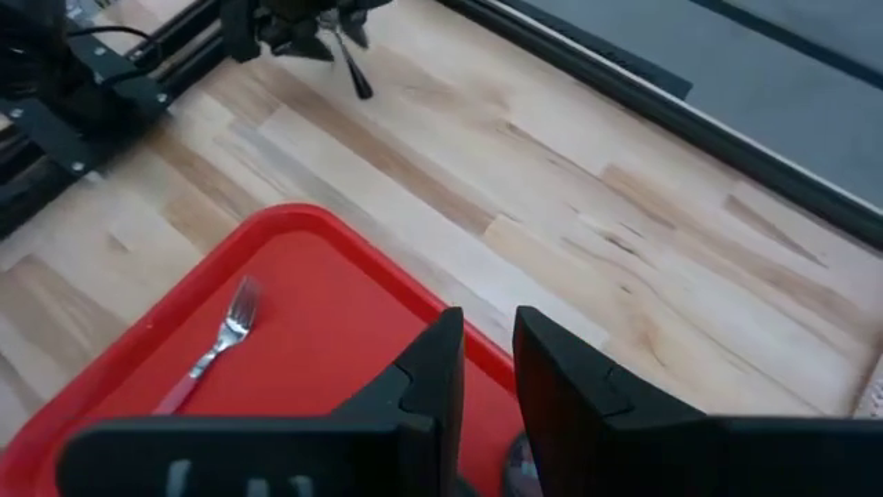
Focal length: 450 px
> What advance is still needed to bring the fingertips level with the fork @ <237, 323> in centimetres? Number only.
25.9
> The gripper must shift which way to line up with the fork @ <237, 323>, left or right?
left
